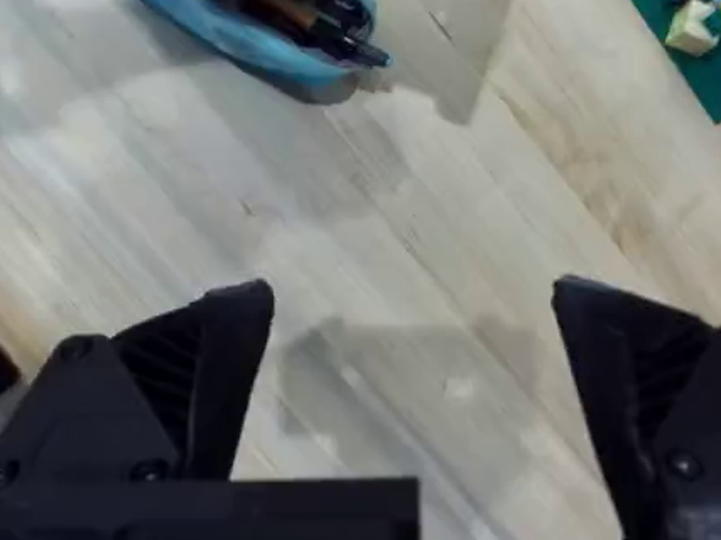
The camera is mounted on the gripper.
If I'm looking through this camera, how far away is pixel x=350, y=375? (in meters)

It's about 0.478 m away.

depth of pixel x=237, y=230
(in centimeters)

Somewhere near 47.6 cm.

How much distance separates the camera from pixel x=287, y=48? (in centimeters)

It's about 41.1 cm away.

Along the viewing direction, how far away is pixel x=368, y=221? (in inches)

Maybe 18.9 in.

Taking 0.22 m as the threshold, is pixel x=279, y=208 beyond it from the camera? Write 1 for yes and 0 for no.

1

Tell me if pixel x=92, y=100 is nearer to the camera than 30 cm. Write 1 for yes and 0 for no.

0

